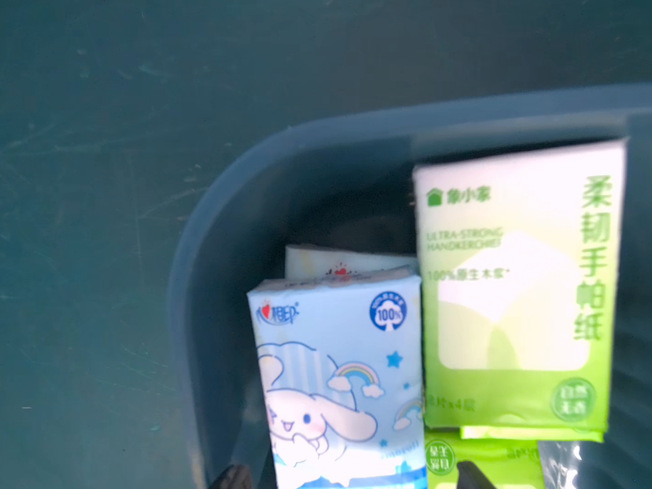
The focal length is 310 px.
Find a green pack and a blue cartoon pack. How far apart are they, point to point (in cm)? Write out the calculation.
Green pack: pixel (517, 216), depth ≈ 8.3 cm
Blue cartoon pack: pixel (336, 327), depth ≈ 9.7 cm
Gap in the image plane ≈ 5.8 cm
Depth gap = 9.7 − 8.3 = 1.4 cm
Straight-line distance = √(gap in the image plane² + depth gap²) = √(5.8² + 1.4²) = 6.0 cm
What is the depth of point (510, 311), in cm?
8.6
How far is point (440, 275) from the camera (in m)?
0.088
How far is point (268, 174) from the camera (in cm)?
8.5
